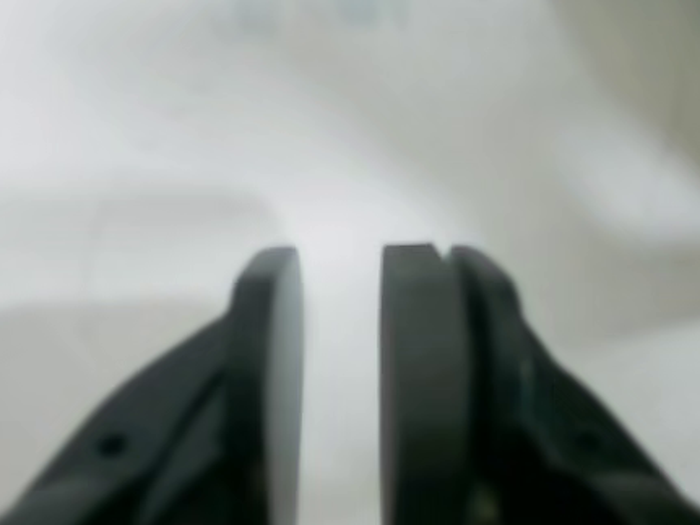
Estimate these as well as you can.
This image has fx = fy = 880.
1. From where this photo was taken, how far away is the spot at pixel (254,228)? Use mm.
It's about 155 mm away.
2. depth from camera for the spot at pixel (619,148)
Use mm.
Close to 150 mm.
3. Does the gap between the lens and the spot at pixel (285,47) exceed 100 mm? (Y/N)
Y
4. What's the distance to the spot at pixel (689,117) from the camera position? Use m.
0.148 m or so.
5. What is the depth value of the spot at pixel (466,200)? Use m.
It's 0.152 m away.
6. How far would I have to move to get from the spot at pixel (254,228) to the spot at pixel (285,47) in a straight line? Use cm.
Around 3.1 cm, point to point.
